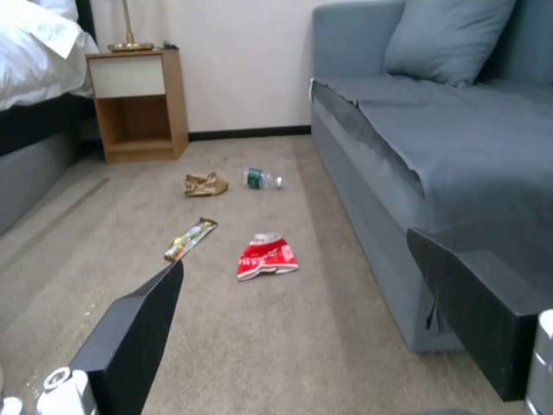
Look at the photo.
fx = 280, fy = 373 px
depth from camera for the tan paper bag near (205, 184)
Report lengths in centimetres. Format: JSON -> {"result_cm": 116.3}
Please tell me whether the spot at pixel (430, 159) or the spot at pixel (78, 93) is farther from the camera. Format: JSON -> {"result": "spot at pixel (78, 93)"}
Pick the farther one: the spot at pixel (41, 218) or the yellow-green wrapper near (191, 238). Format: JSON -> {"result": "spot at pixel (41, 218)"}
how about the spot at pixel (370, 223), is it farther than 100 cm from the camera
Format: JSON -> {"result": false}
